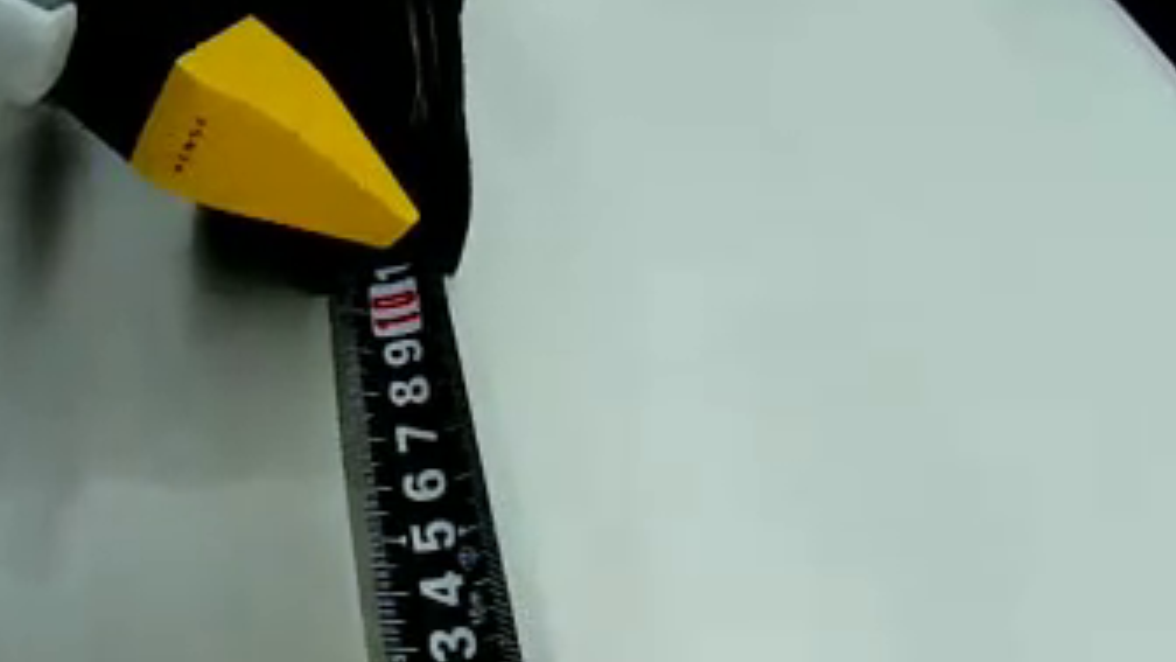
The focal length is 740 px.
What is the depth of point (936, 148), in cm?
18.1
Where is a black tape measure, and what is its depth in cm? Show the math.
Location: (432, 579)
Opposite edges: (359, 559), (496, 531)
Apparent size = √((496 − 359)² + (559 − 531)²) = 140 px
Actual size ≈ 2.4 cm
Distance from the camera = focal length × actual size ÷ apparent size = 740 × 2.4 ÷ 140 = 12.7 cm
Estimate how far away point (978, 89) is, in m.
0.19
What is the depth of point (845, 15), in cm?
20.3
